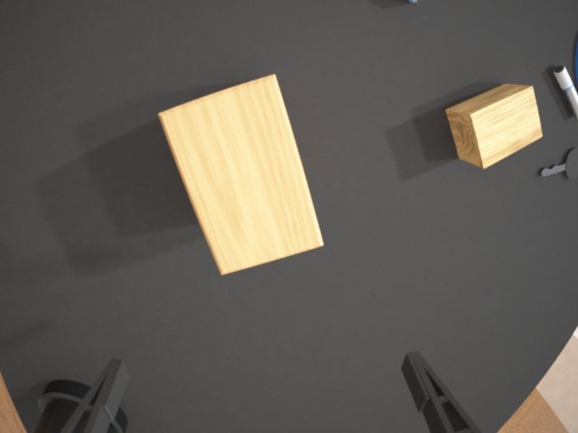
distance from the block at (243, 174) to the key at (568, 164):
25.6 cm.
the battery at (569, 91) distance from lens:
17.8 cm.
the key at (568, 164) range from camera:
20.6 cm.
camera proximity the surface at (470, 199) vs the block at (243, 174):
The block at (243, 174).
